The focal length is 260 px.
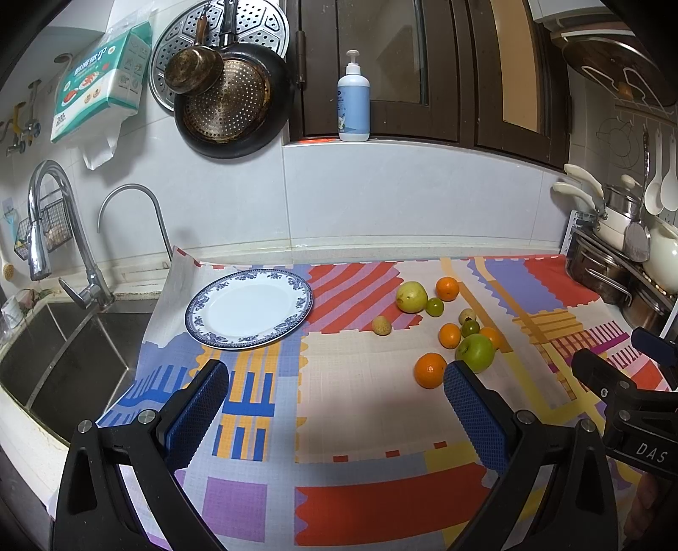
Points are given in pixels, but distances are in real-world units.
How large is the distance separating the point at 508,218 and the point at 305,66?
21.73 inches

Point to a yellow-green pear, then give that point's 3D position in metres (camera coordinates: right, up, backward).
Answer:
[411,296], at (0.112, -0.013, -0.376)

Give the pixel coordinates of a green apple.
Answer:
(476, 352)

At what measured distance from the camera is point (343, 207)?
0.481 m

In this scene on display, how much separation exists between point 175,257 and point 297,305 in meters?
0.250

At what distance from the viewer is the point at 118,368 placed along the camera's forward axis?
1.054 feet

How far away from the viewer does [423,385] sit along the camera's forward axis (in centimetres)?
26.9

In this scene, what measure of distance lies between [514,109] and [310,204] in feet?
1.833

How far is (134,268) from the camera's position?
0.509 meters

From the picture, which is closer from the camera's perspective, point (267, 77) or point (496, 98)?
point (267, 77)

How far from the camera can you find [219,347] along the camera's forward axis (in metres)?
0.324

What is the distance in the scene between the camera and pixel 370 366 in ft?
1.024

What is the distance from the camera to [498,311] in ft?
1.277

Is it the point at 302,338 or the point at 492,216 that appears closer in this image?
the point at 302,338

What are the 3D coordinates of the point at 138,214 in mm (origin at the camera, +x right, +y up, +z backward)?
(-449, 167, -449)

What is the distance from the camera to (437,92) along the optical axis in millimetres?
405

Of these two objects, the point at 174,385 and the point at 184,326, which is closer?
the point at 174,385

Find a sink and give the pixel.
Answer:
(51, 365)

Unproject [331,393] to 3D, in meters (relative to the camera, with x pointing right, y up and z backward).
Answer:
(-0.005, -0.119, -0.280)

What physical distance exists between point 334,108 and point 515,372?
0.552m
